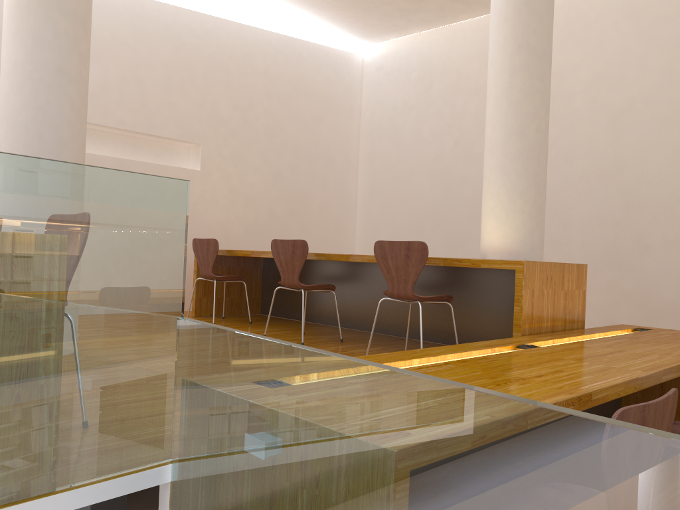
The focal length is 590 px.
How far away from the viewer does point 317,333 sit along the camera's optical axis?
4469 millimetres

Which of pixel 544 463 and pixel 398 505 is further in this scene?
pixel 398 505

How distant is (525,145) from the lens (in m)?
3.92

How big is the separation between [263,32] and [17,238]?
552cm

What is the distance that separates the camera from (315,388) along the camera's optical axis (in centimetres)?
113

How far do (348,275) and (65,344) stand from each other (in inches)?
141

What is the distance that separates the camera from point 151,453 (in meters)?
1.56

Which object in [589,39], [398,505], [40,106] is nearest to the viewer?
[398,505]

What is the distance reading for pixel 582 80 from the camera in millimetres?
5370

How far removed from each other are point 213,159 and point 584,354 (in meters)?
4.39

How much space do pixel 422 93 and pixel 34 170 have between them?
5.84 m

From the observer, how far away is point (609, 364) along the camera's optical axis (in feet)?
7.10

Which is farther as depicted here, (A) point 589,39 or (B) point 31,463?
(A) point 589,39

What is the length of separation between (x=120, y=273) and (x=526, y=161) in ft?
10.2

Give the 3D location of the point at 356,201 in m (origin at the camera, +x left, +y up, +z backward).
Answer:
(-0.20, 0.67, -7.35)

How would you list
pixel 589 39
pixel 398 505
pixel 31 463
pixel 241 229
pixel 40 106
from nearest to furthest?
1. pixel 398 505
2. pixel 31 463
3. pixel 40 106
4. pixel 589 39
5. pixel 241 229

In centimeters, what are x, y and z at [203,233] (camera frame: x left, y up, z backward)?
(135, 21, -584)

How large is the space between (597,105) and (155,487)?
4.78m

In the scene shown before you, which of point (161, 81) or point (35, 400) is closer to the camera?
point (35, 400)

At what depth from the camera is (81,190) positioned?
54.9 inches

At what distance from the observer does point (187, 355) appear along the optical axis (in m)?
1.55

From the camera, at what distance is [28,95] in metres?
2.99

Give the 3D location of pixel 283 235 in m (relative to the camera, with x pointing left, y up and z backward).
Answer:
(0.62, 0.22, -6.56)
